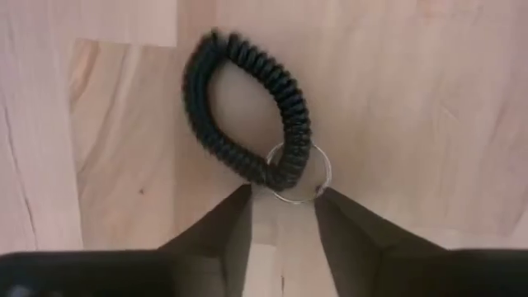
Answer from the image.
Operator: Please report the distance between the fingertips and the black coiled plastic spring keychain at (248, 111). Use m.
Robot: 0.037
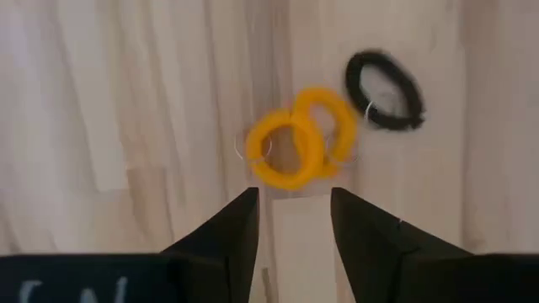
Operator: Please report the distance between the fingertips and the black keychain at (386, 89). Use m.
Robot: 0.114
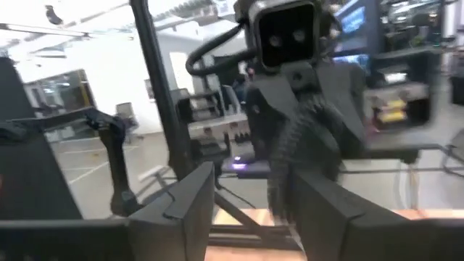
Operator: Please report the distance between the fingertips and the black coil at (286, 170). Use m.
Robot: 0.016
